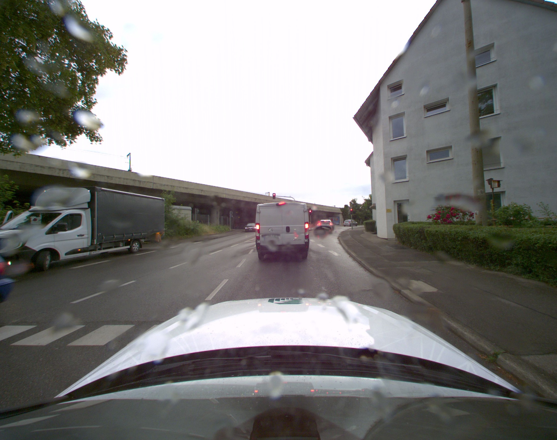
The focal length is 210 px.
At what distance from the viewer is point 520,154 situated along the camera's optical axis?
9.93m

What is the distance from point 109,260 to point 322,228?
19718mm

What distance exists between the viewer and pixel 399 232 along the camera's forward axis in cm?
1060

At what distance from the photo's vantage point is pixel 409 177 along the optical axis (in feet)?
41.7

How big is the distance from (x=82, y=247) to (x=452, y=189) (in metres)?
18.0

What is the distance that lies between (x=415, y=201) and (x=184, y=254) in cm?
1323

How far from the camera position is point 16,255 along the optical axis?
3787mm

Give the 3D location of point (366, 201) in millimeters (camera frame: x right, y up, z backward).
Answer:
(13686, 2716, -33909)

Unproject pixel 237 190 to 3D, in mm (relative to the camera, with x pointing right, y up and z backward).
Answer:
(-8327, 5172, -38284)

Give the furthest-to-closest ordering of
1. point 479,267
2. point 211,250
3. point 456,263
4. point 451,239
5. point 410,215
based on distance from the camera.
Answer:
point 410,215 → point 211,250 → point 451,239 → point 456,263 → point 479,267

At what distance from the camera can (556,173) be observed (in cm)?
926

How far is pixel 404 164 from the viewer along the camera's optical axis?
13240 millimetres

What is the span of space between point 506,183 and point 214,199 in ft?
118

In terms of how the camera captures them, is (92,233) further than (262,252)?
Yes

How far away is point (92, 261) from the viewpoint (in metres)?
9.00

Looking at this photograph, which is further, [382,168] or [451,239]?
[382,168]

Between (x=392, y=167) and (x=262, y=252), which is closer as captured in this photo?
(x=262, y=252)

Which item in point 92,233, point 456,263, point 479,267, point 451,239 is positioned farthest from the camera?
point 92,233

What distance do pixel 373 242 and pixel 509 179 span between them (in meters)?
6.89

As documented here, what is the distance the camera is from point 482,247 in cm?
546

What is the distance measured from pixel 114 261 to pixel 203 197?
1095 inches

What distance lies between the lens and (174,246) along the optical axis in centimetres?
1445

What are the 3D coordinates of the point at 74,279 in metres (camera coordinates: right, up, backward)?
(-6.01, -1.72, -6.01)
